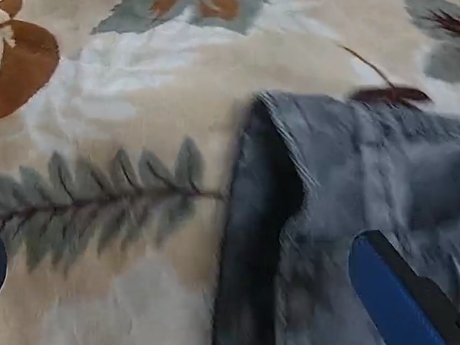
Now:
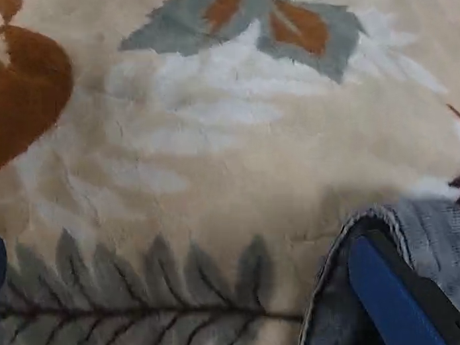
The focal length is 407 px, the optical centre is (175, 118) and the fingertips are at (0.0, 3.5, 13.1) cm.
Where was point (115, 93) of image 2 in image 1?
[88, 61]
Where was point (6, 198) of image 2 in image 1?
[13, 135]
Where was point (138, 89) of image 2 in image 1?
[104, 56]
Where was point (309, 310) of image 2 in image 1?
[227, 182]
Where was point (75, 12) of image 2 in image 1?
[59, 10]
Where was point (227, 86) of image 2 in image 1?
[166, 46]
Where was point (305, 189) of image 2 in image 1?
[220, 103]
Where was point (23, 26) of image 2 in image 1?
[23, 20]
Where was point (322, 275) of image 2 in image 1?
[235, 158]
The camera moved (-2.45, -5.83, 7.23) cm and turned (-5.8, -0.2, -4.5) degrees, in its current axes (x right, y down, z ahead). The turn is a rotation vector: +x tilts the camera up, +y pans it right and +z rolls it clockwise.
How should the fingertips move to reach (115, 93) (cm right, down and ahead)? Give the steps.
Match in image 1: (88, 61)
Lens distortion: small
Corrected for the turn = (88, 61) rotated by (5.8, 0.2, 4.5) degrees = (94, 12)
Shift in y = 12 - 93 = -81 px
Pixels from centre = 12 - 118 = -106 px
Depth = (focal length × move down - pixels from centre × move ahead) / shift = (407 × (-5.83) - (-106) × 7.23) / (-81) = (-2372.81 - (-766.38)) / (-81) = -1606.43 / (-81) = 19.8 cm
Right of the camera = (x - centre x) × depth / focal length = (115 - 175) × 19.8 / 407 = -2.9 cm
Down from the camera = (y - centre y) × depth / focal length = (93 - 118) × 19.8 / 407 = -1.2 cm
From the fingertips = (right, down, depth) - fingertips = (-2.9, -1.2, 19.8) - (0.0, 3.5, 13.1) = (-2.9, -4.7, 6.7) cm
Would closing now pinch that exact spot? no
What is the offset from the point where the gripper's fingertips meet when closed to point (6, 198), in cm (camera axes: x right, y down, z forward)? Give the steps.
Match in image 1: (13, 135)
Lens distortion: large, but it has little effect on this depth
Corrected for the turn = (13, 135) rotated by (5.8, 0.2, 4.5) degrees = (15, 81)
Shift in y = 81 - 198 = -117 px
Pixels from centre = 81 - 118 = -37 px
Depth = (focal length × move down - pixels from centre × move ahead) / shift = (407 × (-5.83) - (-37) × 7.23) / (-117) = (-2372.81 - (-267.51)) / (-117) = -2105.3 / (-117) = 18.0 cm
Right of the camera ≈ -8.0 cm
Down from the camera ≈ 3.8 cm
From the fingertips = (right, down, depth) - fingertips = (-8.0, 3.8, 18.0) - (0.0, 3.5, 13.1) = (-8.0, 0.3, 4.9) cm
Would closing now pinch that exact spot? no
